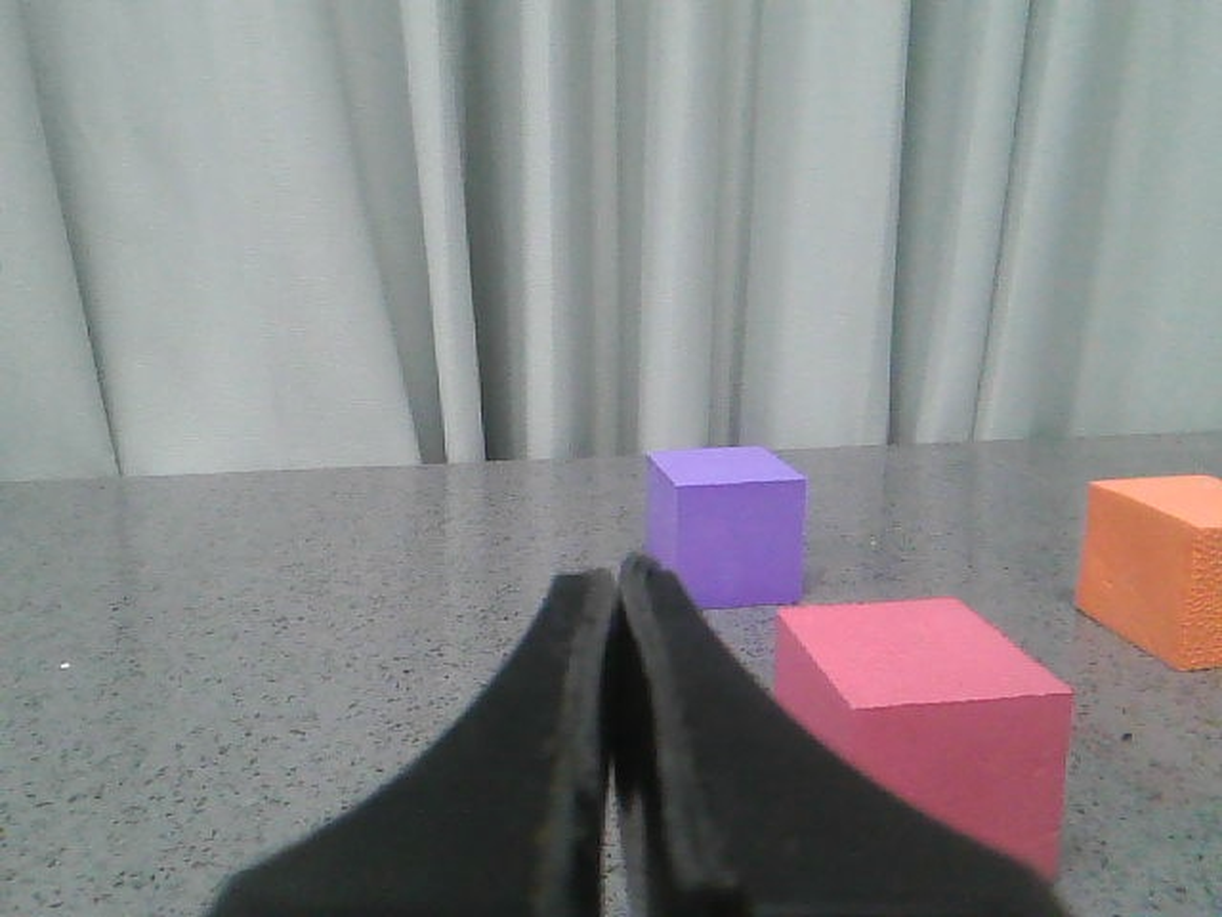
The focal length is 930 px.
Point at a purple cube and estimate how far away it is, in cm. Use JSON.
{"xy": [728, 507], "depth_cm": 41.6}
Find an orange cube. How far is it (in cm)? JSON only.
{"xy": [1152, 545], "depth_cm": 38.0}
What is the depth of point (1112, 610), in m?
0.407
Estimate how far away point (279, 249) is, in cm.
62.4
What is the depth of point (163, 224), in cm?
61.4
